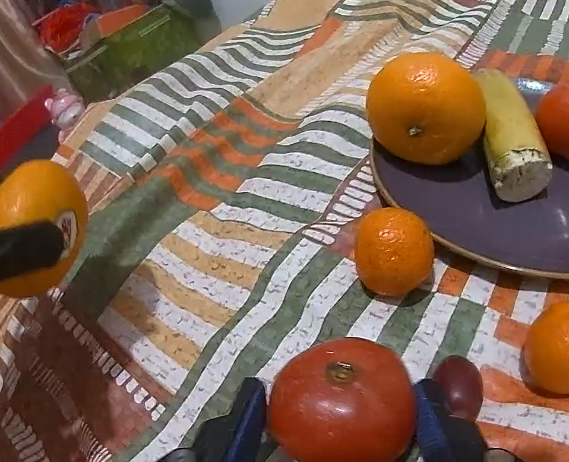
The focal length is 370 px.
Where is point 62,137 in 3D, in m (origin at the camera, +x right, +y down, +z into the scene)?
(-0.592, -0.273, 0.828)

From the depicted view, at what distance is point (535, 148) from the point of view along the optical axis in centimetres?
14.9

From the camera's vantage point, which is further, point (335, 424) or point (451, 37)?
point (451, 37)

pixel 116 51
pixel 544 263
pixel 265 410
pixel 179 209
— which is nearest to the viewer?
pixel 265 410

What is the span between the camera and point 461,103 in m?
0.167

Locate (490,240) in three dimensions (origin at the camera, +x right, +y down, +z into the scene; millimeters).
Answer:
(91, 1, 146)

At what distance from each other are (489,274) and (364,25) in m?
0.343

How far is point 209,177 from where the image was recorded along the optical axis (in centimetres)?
26.9

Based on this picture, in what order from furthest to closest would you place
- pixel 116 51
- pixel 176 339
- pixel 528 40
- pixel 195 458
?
pixel 116 51
pixel 528 40
pixel 176 339
pixel 195 458

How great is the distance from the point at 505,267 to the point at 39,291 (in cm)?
19.3

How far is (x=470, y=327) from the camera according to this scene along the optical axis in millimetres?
128

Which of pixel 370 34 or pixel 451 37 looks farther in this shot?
pixel 370 34

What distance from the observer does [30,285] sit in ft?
0.396

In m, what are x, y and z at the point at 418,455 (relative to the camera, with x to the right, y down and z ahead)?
(0.044, 0.074, 0.100)

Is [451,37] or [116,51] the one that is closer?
[451,37]

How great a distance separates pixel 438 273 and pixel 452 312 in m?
0.023

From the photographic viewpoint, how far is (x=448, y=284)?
0.483 feet

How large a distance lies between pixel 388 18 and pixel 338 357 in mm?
396

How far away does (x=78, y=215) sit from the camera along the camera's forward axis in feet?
0.458

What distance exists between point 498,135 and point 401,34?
24.7 cm

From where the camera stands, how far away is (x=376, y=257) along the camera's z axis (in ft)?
0.455

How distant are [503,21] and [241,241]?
1.240ft

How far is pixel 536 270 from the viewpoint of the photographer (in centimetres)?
12.3
